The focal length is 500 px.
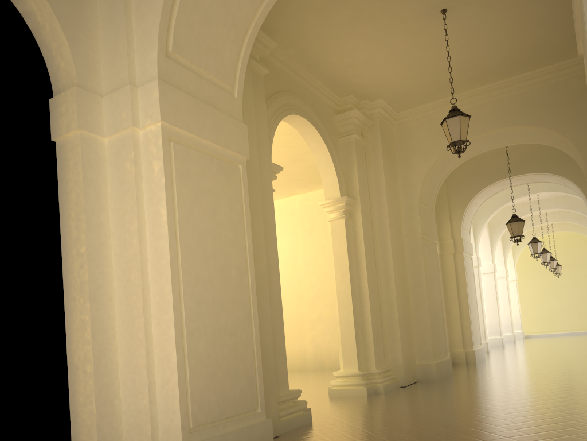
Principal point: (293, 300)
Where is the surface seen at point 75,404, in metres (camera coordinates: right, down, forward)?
(-2.15, 1.02, 4.95)

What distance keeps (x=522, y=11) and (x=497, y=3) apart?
2.06 ft

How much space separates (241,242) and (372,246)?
6.15 meters

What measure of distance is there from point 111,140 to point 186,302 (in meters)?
1.86

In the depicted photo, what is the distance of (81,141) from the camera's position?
497 cm

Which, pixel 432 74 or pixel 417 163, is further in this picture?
pixel 417 163

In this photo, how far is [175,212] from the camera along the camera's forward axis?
5.04 meters

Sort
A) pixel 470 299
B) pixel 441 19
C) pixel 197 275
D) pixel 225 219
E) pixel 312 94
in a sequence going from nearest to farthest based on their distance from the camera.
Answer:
pixel 197 275 → pixel 225 219 → pixel 441 19 → pixel 312 94 → pixel 470 299

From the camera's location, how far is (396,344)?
1146 cm

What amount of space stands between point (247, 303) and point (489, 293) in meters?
20.9

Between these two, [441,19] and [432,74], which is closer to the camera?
[441,19]

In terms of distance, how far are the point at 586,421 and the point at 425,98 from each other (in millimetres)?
8260

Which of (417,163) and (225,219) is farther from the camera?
(417,163)

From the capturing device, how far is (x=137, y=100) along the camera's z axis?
16.6 ft

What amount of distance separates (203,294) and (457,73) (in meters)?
8.46

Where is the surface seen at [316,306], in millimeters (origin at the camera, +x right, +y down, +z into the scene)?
(870, 232, 18806)

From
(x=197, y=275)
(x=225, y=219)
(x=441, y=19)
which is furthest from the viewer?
(x=441, y=19)

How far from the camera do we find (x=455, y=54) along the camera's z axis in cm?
987

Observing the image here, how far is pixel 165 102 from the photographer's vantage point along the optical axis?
499 cm

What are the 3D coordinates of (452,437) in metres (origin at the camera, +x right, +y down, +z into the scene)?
(1.91, 1.64, 6.05)

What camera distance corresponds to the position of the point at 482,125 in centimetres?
1151

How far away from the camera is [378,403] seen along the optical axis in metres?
9.25

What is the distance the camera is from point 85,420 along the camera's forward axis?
192 inches
